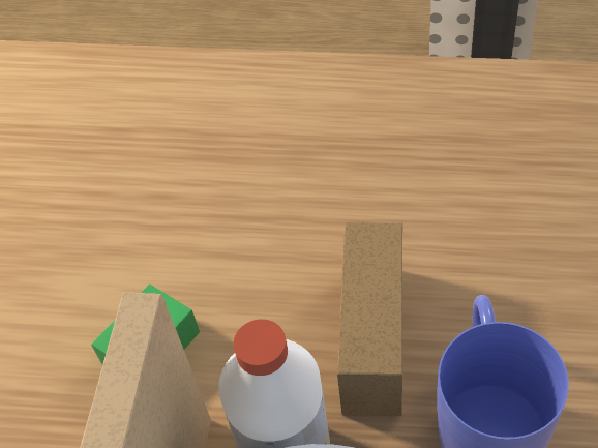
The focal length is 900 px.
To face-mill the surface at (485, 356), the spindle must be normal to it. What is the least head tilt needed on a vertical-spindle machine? around 87 deg
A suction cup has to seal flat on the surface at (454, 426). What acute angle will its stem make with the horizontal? around 1 deg
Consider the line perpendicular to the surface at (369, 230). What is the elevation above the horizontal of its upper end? around 90 deg
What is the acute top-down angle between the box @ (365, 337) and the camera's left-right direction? around 86 deg
